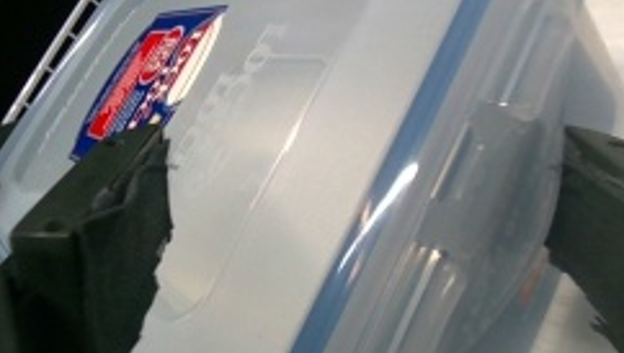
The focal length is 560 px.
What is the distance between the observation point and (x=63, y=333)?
7.3 cm

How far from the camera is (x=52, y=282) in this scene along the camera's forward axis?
0.070m

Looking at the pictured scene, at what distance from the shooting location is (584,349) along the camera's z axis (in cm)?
29.4

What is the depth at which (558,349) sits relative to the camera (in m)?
0.302
